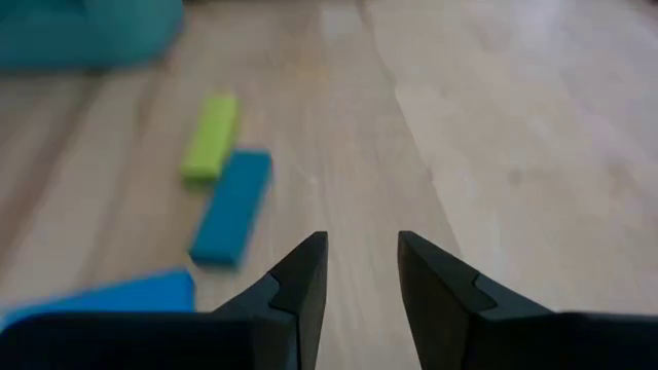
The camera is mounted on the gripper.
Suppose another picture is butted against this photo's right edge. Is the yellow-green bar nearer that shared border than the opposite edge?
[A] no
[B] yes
A

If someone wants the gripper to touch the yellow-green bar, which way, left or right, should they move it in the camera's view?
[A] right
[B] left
B

